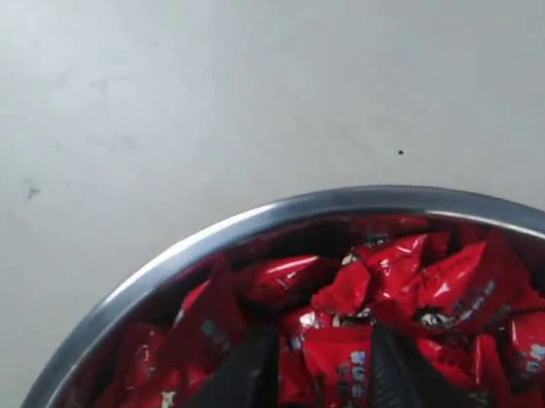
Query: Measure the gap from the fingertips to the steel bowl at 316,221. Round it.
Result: 4 cm away.
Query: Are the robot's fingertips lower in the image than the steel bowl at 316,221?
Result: Yes.
